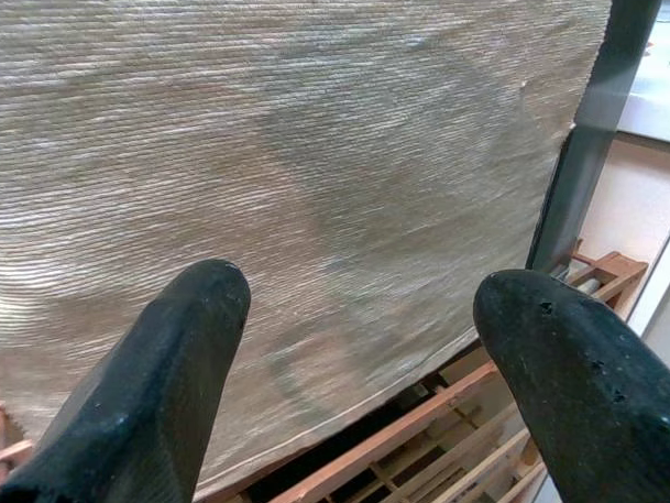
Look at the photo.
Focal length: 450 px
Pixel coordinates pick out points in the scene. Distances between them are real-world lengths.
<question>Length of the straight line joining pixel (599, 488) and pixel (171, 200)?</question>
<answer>~13.5 cm.</answer>
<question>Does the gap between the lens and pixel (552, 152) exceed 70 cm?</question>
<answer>No.</answer>
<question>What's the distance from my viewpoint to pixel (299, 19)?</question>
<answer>~14.5 cm.</answer>
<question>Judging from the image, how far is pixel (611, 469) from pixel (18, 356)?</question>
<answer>~17.3 cm.</answer>
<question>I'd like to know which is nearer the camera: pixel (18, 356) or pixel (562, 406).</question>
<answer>Pixel (562, 406).</answer>
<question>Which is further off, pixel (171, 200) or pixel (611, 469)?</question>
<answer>Pixel (171, 200).</answer>
